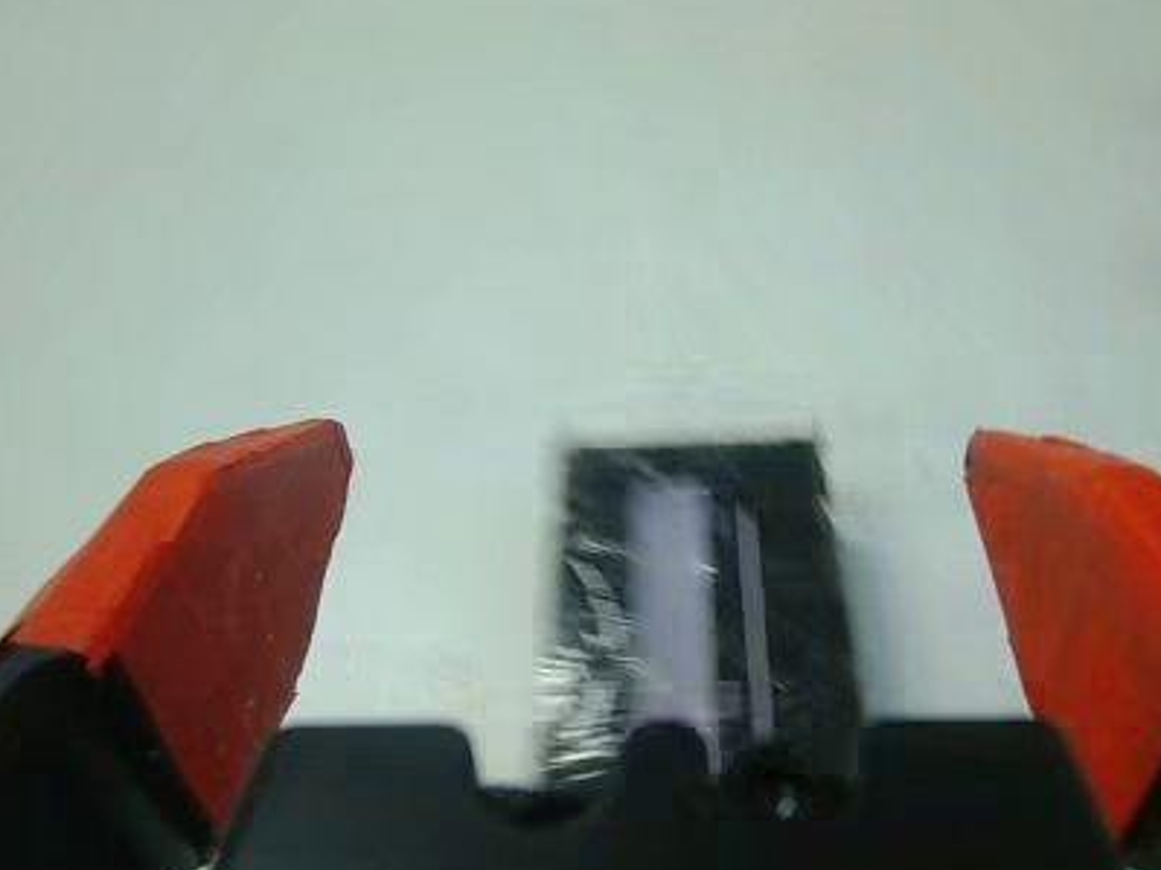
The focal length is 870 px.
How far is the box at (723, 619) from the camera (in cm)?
16.7
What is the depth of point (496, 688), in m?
0.18
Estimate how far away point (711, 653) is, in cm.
16.2
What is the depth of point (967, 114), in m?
0.32
